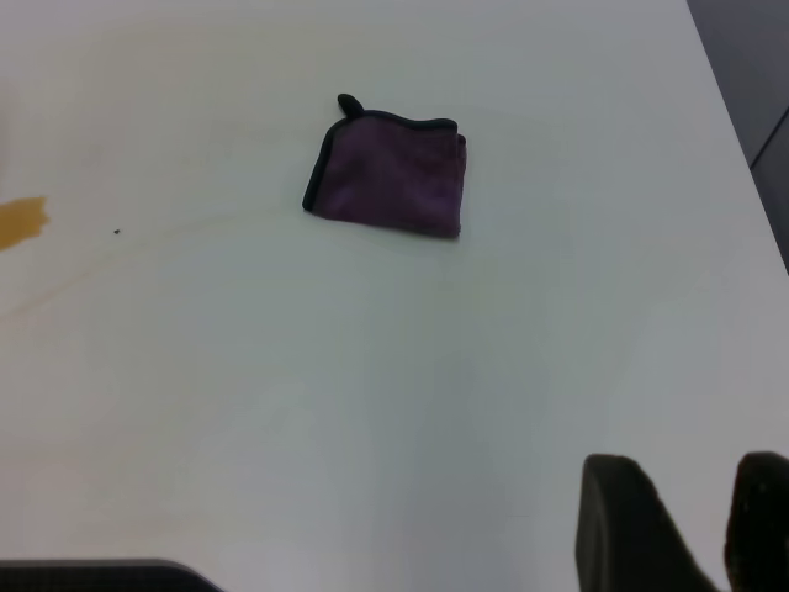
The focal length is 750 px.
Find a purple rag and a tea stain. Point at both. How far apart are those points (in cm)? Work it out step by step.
Purple rag: at (390, 172), depth ≈ 59.3 cm
Tea stain: at (22, 216), depth ≈ 57.6 cm
Gap across the image ≈ 28.2 cm
Depth gap = 59.3 - 57.6 = 1.7 cm
Straight-line distance = sqrt(gap across the image^2 + depth gap^2) = sqrt(28.2^2 + 1.7^2) = 28.3 cm
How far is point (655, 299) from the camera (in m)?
0.569
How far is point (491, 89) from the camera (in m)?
0.675
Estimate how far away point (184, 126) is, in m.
0.632
